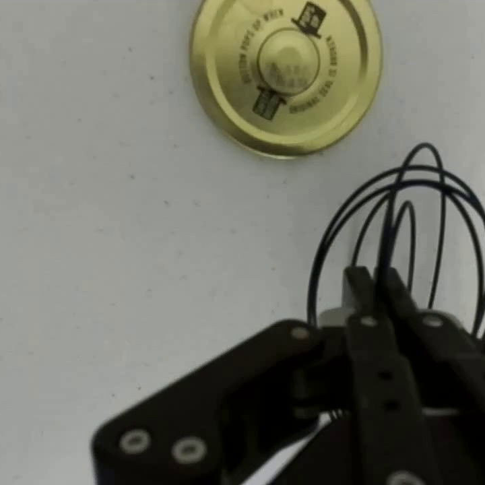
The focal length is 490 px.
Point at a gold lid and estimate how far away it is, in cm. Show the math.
Pixel: (287, 137)
Edge pixels: (192, 79), (380, 79)
Apparent size = 380 - 192 = 188 px
Actual size ≈ 6.4 cm
Depth = focal length × actual size / apparent size = 490 × 6.4 / 188 = 16.7 cm
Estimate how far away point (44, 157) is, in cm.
17.3
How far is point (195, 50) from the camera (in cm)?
16.3
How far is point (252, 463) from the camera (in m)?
0.105
